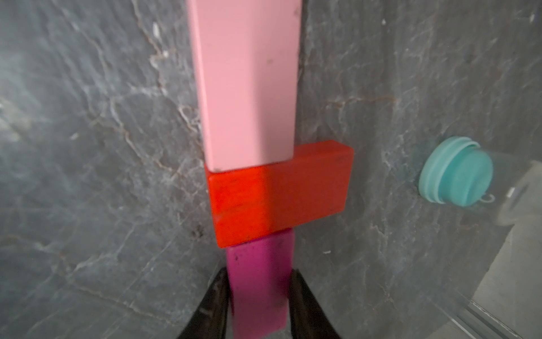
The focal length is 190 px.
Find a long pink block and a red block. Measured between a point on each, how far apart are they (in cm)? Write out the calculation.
Long pink block: pixel (245, 33), depth ≈ 5.0 cm
Red block: pixel (266, 199), depth ≈ 6.8 cm
Gap across the image ≈ 4.4 cm
Depth gap = 6.8 − 5.0 = 1.8 cm
Straight-line distance = √(gap across the image² + depth gap²) = √(4.4² + 1.8²) = 4.8 cm
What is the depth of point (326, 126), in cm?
8.7
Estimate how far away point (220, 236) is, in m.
0.067
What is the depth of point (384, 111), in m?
0.097
